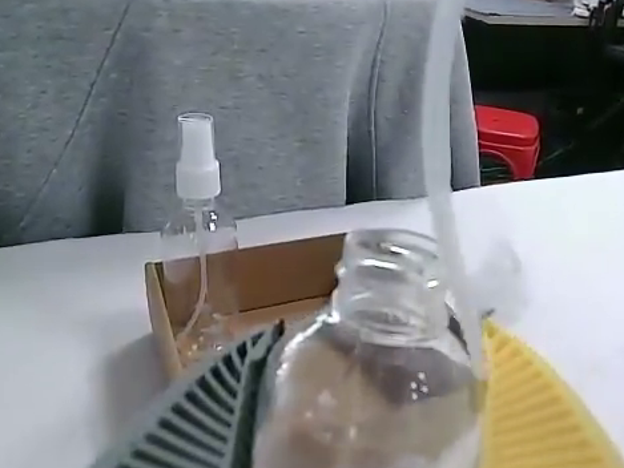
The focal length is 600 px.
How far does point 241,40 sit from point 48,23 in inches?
5.23

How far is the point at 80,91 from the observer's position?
447mm

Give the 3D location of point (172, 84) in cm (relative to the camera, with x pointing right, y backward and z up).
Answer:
(-10.6, -45.9, 11.4)

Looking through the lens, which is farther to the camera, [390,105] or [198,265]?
[390,105]

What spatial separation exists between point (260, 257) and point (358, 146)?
0.22m

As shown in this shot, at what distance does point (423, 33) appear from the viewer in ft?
1.71

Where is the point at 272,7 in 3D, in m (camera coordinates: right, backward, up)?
(-0.030, -0.454, 0.173)

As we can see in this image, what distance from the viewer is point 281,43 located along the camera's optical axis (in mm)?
471

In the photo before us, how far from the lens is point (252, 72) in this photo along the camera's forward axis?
18.77 inches

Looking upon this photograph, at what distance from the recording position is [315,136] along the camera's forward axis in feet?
1.71

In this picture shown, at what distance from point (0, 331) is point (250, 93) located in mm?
245

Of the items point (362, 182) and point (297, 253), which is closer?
point (297, 253)

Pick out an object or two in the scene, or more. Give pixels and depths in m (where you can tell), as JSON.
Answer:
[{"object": "thin dip tube", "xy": [441, 107]}, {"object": "capped bottle", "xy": [197, 238], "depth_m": 0.335}, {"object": "clear bottle", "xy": [381, 426]}]

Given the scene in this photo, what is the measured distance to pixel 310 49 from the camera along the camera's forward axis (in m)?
0.48

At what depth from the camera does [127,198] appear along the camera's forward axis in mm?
502

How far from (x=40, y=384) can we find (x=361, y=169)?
0.34 metres

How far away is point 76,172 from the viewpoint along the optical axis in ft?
1.57
